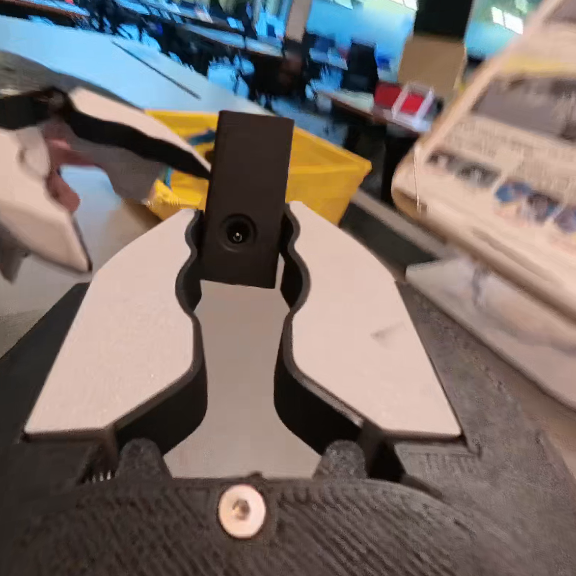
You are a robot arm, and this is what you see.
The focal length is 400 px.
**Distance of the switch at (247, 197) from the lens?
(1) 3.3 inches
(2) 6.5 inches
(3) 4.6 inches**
(3)

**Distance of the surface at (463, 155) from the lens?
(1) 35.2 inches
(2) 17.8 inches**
(2)

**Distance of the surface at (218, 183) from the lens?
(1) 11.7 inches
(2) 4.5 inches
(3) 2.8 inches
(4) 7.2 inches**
(2)

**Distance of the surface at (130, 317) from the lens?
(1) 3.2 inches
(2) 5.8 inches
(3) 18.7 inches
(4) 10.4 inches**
(1)

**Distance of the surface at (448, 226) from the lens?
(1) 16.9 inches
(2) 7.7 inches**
(1)

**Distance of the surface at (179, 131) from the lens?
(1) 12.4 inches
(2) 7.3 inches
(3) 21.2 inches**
(3)

